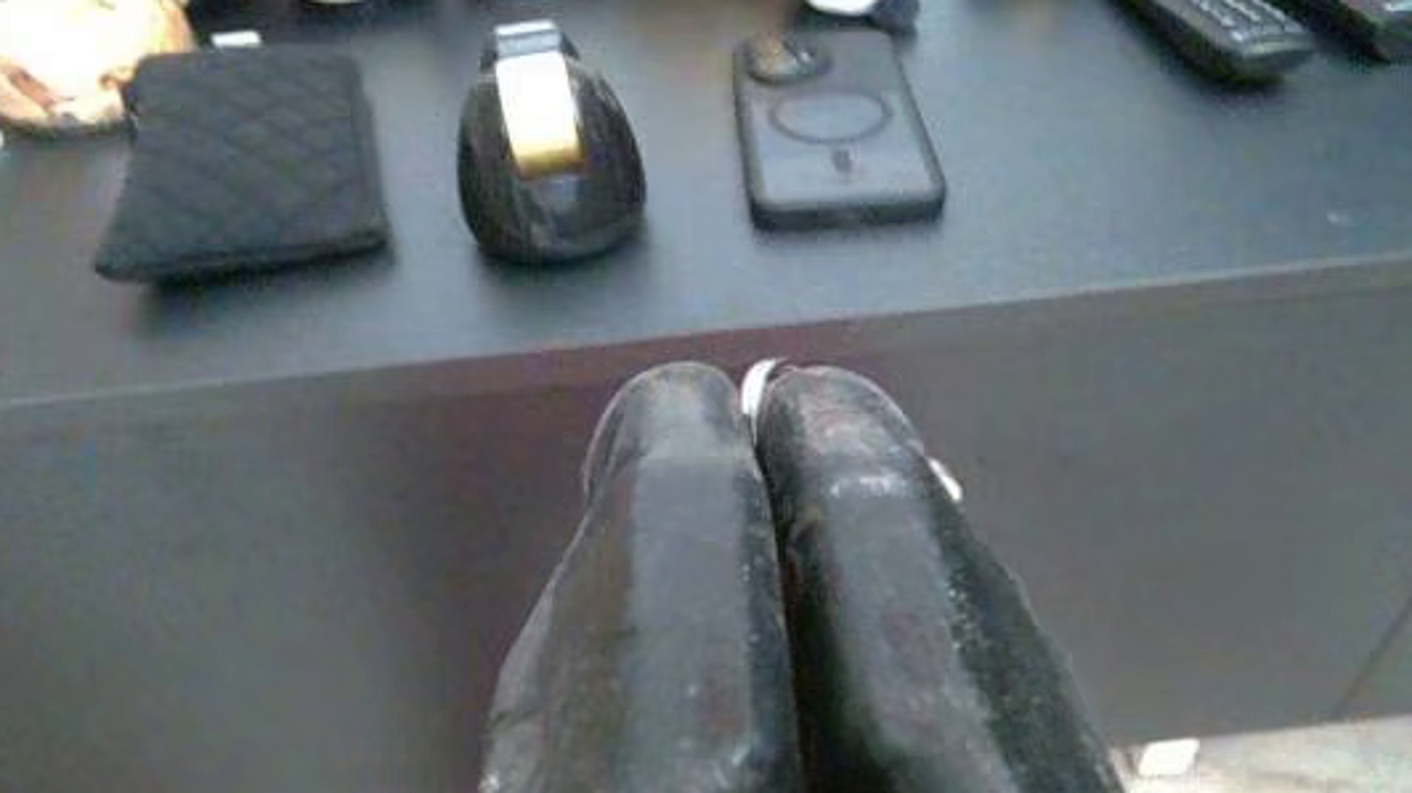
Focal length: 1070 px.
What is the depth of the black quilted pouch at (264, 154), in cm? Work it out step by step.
Physical span: about 9.8 cm
Edge pixels: (124, 176), (376, 137)
Span in pixels = sqrt((376 - 124)^2 + (176 - 137)^2) = 255 px
Depth = focal length * physical span / span in pixels = 1070 * 9.8 / 255 = 41.1 cm
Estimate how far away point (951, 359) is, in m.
0.372
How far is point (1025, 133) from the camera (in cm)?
43.5
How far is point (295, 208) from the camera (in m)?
0.402
